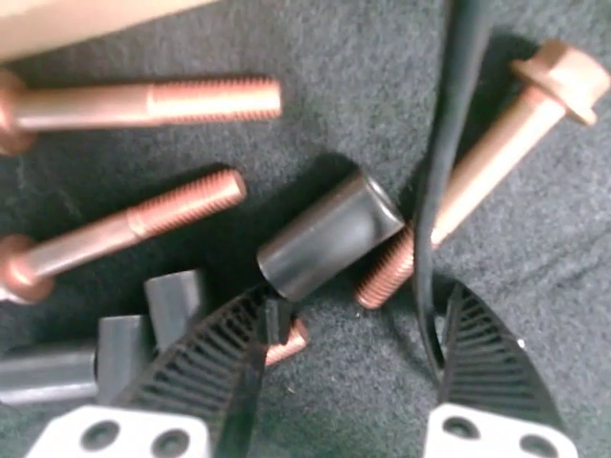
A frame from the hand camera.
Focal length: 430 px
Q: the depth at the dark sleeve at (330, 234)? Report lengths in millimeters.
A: 113 millimeters
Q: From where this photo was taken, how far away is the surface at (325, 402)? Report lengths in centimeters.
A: 14.4 centimeters
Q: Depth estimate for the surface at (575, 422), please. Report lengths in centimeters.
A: 13.9 centimeters
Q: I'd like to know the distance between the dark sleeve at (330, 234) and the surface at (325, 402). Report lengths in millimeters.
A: 65 millimeters
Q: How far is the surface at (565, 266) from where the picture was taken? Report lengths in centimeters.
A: 12.0 centimeters
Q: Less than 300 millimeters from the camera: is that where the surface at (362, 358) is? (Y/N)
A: Y
